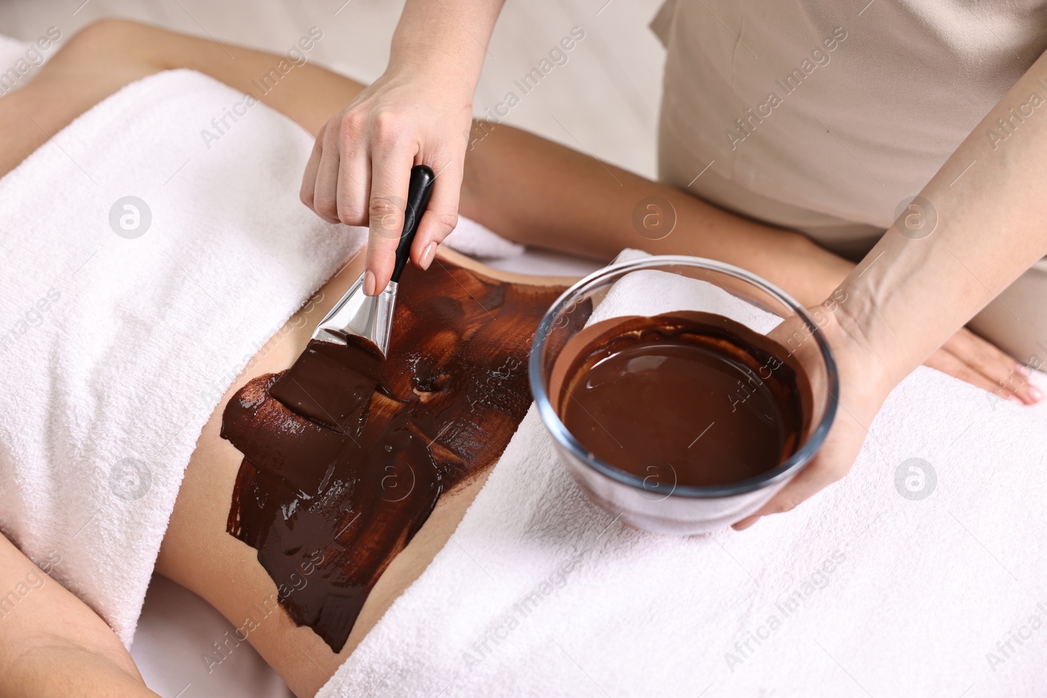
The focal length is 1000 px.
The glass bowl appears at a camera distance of 482 mm.
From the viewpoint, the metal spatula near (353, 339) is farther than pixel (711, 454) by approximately 127 mm.
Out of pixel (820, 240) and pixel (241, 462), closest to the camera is pixel (241, 462).
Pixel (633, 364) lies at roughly 552 mm from the camera.
